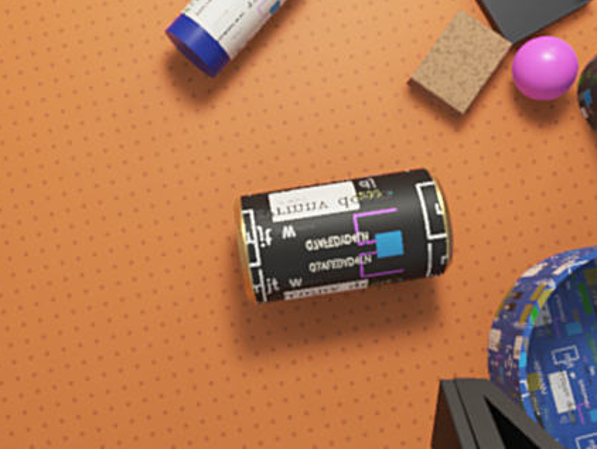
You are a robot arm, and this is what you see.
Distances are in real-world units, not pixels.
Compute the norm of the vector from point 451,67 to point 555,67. 6.2cm
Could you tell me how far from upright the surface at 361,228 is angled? 89°
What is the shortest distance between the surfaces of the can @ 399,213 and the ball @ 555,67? 8.4cm
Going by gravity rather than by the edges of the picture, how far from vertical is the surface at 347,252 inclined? 69°
